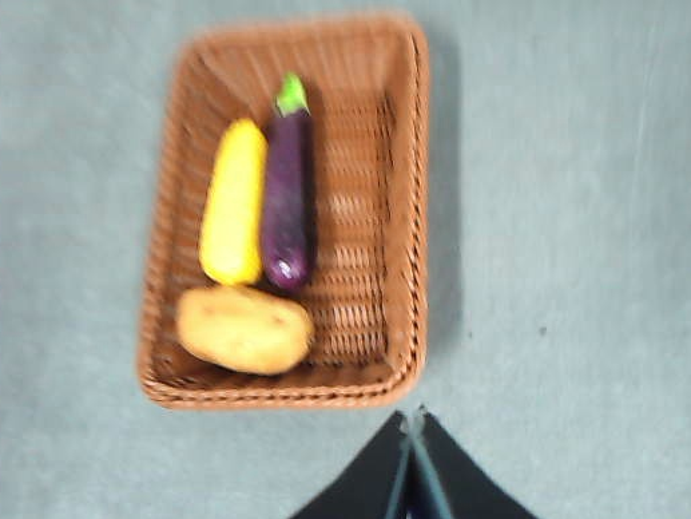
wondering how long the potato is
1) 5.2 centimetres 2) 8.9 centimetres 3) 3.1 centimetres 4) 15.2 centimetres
2
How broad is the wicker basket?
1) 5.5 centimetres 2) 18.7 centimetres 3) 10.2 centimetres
2
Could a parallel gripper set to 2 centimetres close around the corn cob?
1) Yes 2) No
2
